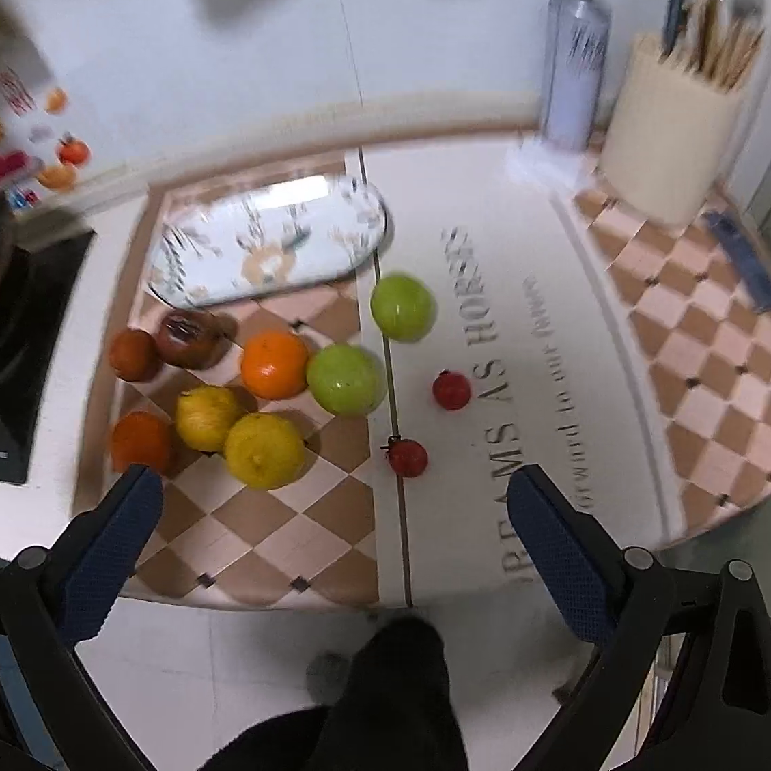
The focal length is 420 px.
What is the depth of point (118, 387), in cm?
42.3
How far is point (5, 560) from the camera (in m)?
0.35
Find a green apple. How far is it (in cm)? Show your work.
Location: (403, 306)
Opposite edges: (402, 273), (402, 341)
Size in pixels = 341 - 273 = 68 px
Physical size ≈ 5.9 cm
Distance = focal length · physical size / size in pixels = 420 · 5.9 / 68 = 36.4 cm
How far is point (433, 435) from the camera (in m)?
0.34
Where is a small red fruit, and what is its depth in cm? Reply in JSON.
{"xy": [452, 390], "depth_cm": 32.8}
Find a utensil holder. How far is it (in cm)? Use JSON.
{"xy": [664, 168], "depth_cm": 32.7}
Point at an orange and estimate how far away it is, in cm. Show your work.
Location: (274, 356)
Opposite edges: (270, 399), (277, 330)
Size in pixels = √((277 - 270)² + (399 - 330)²) = 69 px
Physical size ≈ 6.0 cm
Distance = focal length · physical size / size in pixels = 420 · 6.0 / 69 = 36.5 cm
